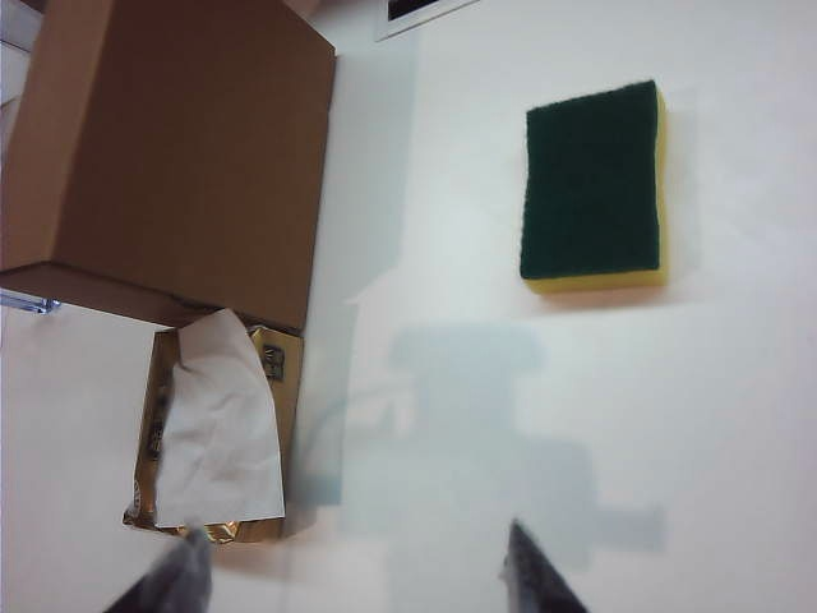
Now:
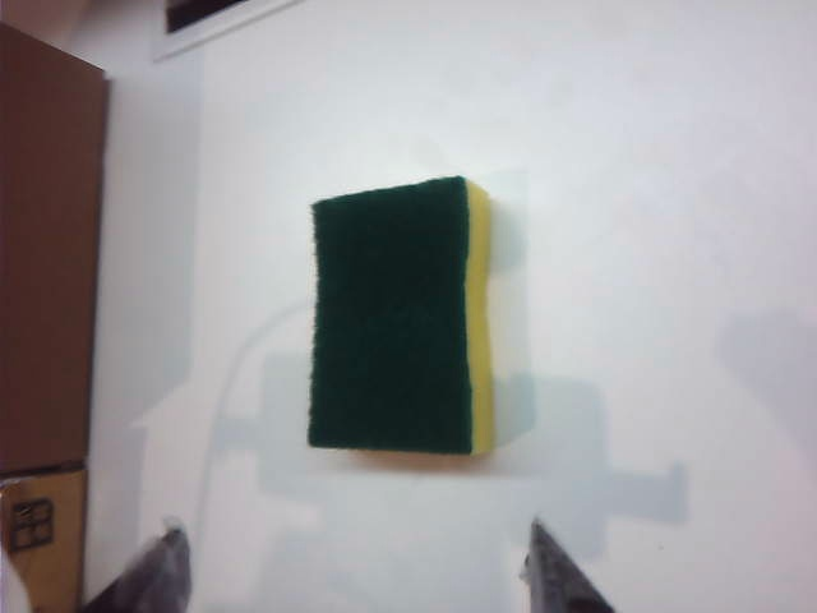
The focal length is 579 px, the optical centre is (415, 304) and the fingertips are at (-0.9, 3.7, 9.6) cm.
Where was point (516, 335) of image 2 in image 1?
[687, 204]
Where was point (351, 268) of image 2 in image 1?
[558, 154]
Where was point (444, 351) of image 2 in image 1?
[637, 201]
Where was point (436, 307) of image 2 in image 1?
[630, 172]
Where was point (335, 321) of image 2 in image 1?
[542, 193]
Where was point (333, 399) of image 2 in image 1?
[539, 246]
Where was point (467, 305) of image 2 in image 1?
[656, 170]
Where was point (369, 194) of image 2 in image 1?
[575, 101]
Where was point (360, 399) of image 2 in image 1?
[563, 242]
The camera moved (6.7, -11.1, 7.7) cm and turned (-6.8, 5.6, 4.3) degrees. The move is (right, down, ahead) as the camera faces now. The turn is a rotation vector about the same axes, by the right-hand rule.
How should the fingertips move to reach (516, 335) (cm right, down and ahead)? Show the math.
Match in image 1: (687, 204)
Lens distortion: small
Without the rotation = (687, 204) rotated by (6.8, -5.6, -4.3) degrees = (617, 119)
Shift in y = 119 - 335 = -216 px
Pixels from centre = 119 - 304 = -185 px
Depth = (focal length × move down - pixels from centre × move ahead) / shift = (579 × (-11.1) - (-185) × 7.7) / (-216) = (-6426.9 - (-1424.5)) / (-216) = -5002.4 / (-216) = 23.2 cm
Right of the camera = (x - centre x) × depth / focal length = (516 - 415) × 23.2 / 579 = 4.0 cm
Down from the camera = (y - centre y) × depth / focal length = (335 - 304) × 23.2 / 579 = 1.2 cm
From the fingertips = (right, down, depth) - fingertips = (4.0, 1.2, 23.2) - (-0.9, 3.7, 9.6) = (4.9, -2.5, 13.6) cm
Between the fingers? no
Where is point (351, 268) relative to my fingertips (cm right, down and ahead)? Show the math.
Match in image 1: (558, 154)
Lens distortion: small
Without the rotation = (558, 154) rotated by (6.8, -5.6, -4.3) degrees = (489, 73)
Shift in y = 73 - 268 = -195 px
Pixels from centre = 73 - 304 = -231 px
Depth = (focal length × move down - pixels from centre × move ahead) / shift = (579 × (-11.1) - (-231) × 7.7) / (-195) = (-6426.9 - (-1778.7)) / (-195) = -4648.2 / (-195) = 23.8 cm
Right of the camera = (x - centre x) × depth / focal length = (351 - 415) × 23.8 / 579 = -2.6 cm
Down from the camera = (y - centre y) × depth / focal length = (268 - 304) × 23.8 / 579 = -1.5 cm
From the fingertips = (right, down, depth) - fingertips = (-2.6, -1.5, 23.8) - (-0.9, 3.7, 9.6) = (-1.7, -5.2, 14.2) cm
Between the fingers? no
